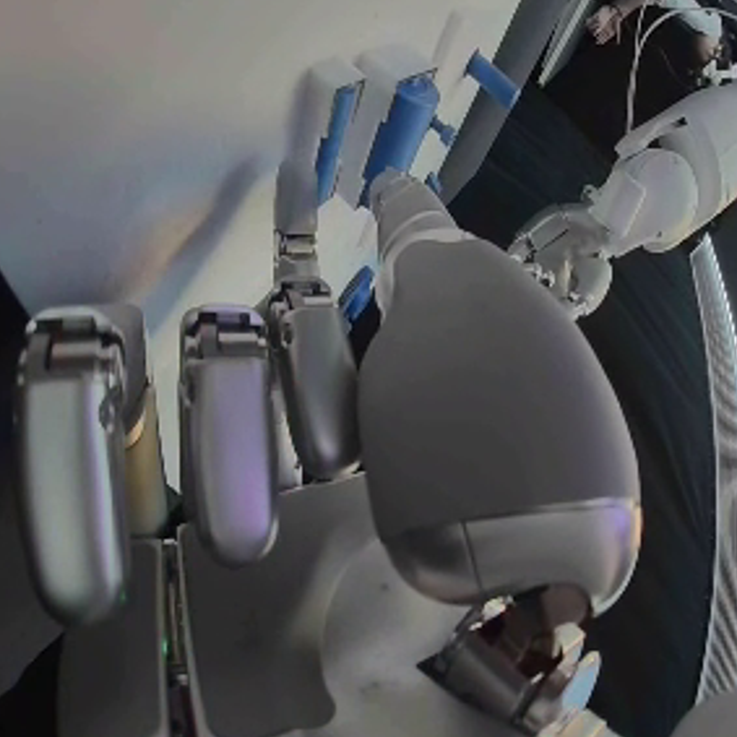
the surface at (95, 290) distance to camera: 8.9 cm
sensor-to-surface at (498, 92) distance: 20.6 cm
depth reading for the surface at (641, 368): 130.7 cm
farther of the surface at (139, 110) and the surface at (173, 235): The surface at (173, 235)
spatial distance the surface at (641, 368) to the surface at (95, 290): 178.1 cm
